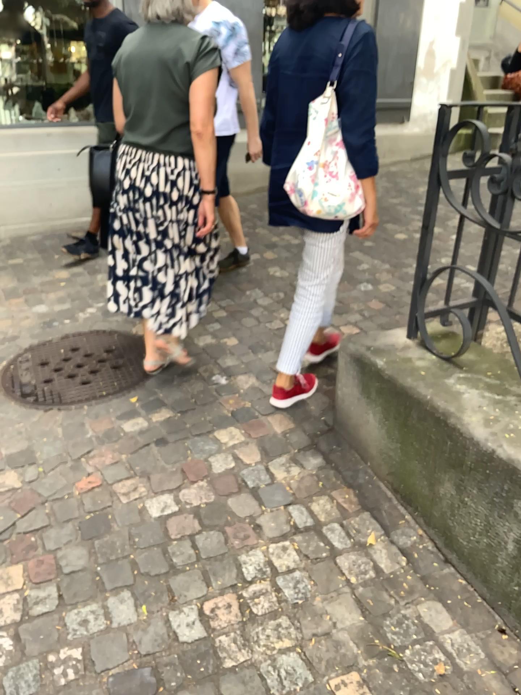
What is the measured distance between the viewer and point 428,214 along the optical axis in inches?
79.1

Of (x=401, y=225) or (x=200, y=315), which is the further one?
(x=401, y=225)

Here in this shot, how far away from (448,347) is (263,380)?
2.78 feet

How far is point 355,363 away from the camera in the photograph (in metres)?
2.11

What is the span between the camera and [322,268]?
2.19 metres

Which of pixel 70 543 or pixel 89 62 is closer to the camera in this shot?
pixel 70 543

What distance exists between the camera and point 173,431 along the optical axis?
2.28 m

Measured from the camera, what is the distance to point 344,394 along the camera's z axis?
219 centimetres

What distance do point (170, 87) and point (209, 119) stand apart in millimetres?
371

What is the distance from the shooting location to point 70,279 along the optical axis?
3.70 metres

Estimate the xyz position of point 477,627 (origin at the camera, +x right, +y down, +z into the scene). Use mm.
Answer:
(597, 786, 1599)

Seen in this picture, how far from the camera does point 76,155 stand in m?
4.55

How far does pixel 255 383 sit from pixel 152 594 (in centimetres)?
112

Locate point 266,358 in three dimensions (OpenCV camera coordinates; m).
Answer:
(0.03, 0.09, 2.78)

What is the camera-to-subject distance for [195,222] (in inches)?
91.8

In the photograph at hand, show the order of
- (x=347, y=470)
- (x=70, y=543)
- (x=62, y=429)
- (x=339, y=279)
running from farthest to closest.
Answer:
(x=339, y=279) → (x=62, y=429) → (x=347, y=470) → (x=70, y=543)

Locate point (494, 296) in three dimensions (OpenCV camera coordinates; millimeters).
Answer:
(861, -161, 2145)

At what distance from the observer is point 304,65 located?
190 centimetres

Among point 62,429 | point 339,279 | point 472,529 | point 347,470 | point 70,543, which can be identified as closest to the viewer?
point 472,529

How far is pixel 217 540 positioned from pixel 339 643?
47cm

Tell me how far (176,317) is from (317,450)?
822mm

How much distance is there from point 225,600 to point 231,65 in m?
2.52

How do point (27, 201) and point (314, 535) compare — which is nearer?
point (314, 535)
